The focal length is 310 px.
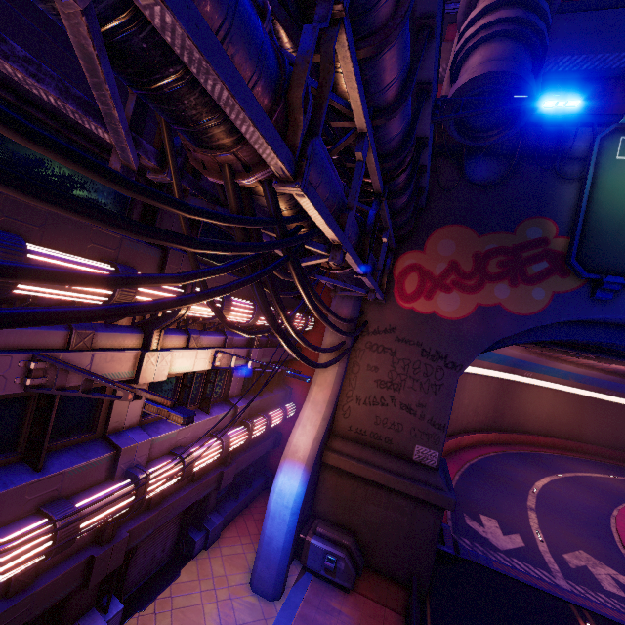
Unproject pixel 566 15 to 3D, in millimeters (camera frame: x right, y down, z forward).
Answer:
(11403, -13329, 14008)

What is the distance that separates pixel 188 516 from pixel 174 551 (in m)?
1.32

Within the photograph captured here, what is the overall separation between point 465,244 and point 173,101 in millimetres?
12832

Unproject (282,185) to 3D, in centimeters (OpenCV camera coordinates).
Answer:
(-34, -145, 355)

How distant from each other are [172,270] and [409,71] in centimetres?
640

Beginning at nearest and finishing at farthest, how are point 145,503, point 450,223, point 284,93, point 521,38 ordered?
1. point 284,93
2. point 145,503
3. point 521,38
4. point 450,223

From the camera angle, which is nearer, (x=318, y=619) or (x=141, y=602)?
(x=141, y=602)

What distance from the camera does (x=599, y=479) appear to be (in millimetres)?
32656

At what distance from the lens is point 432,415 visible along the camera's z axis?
12.8 meters

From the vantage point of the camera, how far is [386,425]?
43.8 ft

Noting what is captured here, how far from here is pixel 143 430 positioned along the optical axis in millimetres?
8219

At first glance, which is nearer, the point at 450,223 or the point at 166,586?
the point at 166,586

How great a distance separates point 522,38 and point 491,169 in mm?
4292

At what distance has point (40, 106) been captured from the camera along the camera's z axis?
16.4ft

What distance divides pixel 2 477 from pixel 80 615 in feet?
16.8

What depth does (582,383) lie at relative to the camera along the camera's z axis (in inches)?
1644

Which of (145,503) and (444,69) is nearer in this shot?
(145,503)

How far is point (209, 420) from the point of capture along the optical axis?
1037cm

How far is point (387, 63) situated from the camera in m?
5.14

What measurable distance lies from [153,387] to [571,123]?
20.2 meters

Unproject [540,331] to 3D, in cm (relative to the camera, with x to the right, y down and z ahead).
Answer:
(1030, 86, 1411)

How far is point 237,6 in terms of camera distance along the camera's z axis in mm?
2545

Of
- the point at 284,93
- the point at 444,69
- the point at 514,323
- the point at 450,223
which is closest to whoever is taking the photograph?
the point at 284,93
